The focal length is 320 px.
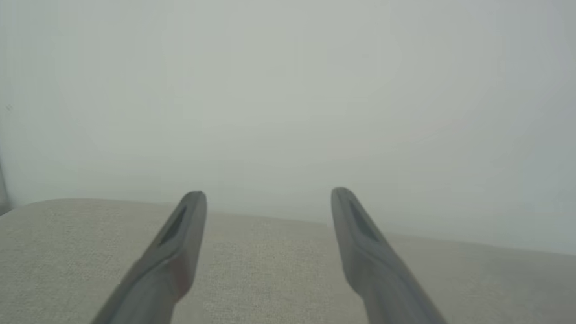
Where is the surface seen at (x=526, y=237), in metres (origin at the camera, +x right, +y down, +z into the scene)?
(0.557, 0.176, 0.728)

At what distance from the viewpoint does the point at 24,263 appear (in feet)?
1.077

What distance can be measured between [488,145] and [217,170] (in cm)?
55.2

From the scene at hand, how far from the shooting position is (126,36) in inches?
21.77

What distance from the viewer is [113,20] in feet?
1.780

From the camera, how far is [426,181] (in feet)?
2.180

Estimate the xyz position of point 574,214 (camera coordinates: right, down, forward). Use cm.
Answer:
(65.7, 11.9, 70.9)

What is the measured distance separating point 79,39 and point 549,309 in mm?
817

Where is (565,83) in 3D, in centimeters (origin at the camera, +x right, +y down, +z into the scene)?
(53.6, -15.2, 60.7)

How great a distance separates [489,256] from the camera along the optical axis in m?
0.493

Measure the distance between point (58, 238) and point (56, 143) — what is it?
1.073 feet

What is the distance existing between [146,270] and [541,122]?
0.786 m

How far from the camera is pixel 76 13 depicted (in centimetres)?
53.6

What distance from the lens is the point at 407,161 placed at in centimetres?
64.7

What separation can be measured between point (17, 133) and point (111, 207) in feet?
1.069

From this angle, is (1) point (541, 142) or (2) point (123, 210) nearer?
(2) point (123, 210)

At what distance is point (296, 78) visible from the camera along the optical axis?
1.924 ft

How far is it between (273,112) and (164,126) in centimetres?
21.0

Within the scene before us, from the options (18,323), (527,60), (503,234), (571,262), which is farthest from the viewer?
(503,234)

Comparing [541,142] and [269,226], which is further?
[541,142]

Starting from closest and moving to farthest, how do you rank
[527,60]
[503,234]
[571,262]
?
[571,262]
[527,60]
[503,234]

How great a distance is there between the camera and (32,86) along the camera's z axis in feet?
1.896

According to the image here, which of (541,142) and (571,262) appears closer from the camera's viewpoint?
(571,262)
